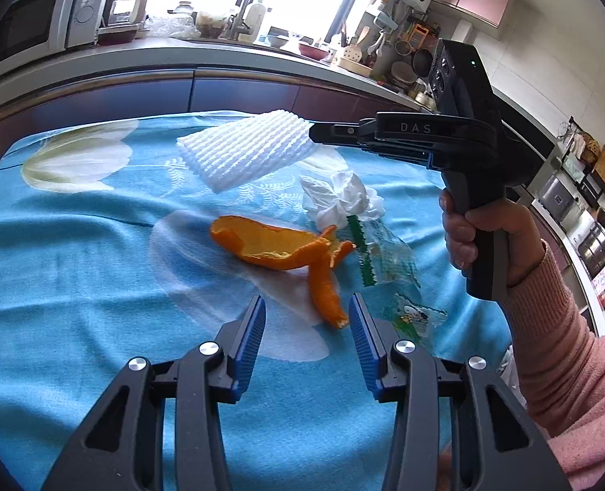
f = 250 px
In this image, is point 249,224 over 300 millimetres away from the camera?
No
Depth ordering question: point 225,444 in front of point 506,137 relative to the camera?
Yes
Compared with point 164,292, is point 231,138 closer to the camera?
No
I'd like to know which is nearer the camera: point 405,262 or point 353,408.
Point 353,408
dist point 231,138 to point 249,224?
73 millimetres
